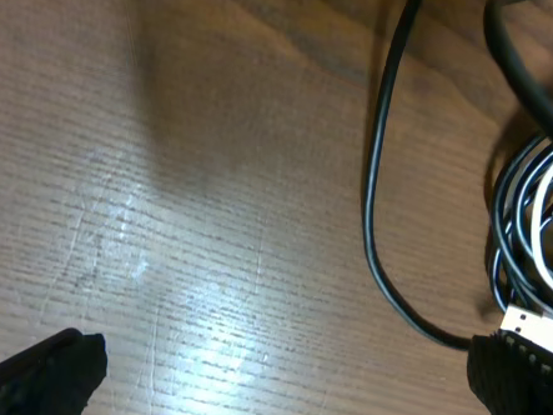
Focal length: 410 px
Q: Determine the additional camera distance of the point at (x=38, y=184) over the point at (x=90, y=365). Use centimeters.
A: around 6.0 cm
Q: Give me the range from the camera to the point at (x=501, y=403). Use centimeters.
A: around 8.3 cm
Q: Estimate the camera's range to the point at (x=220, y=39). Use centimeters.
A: around 14.5 cm
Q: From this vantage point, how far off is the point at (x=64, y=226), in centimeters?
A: around 15.9 cm
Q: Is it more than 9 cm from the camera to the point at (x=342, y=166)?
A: yes
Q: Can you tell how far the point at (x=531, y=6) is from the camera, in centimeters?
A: around 15.2 cm
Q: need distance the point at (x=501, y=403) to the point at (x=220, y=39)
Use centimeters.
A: around 13.6 cm
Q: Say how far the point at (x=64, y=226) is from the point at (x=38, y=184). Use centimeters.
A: around 1.8 cm
